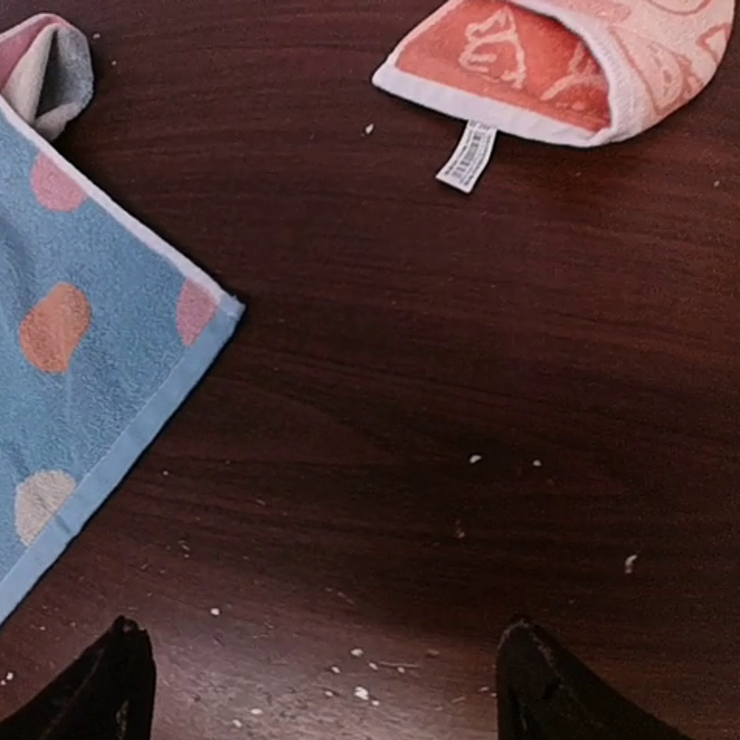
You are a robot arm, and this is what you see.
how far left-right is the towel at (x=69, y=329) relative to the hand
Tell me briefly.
For the towel at (x=69, y=329): 119 mm to the left.
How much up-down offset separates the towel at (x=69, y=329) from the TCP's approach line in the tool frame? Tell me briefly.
11 mm up.
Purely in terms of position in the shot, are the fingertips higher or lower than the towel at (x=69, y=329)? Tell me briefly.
In the shot, the fingertips appear lower than the towel at (x=69, y=329).
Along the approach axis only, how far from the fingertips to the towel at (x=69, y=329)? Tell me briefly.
It's 158 mm.
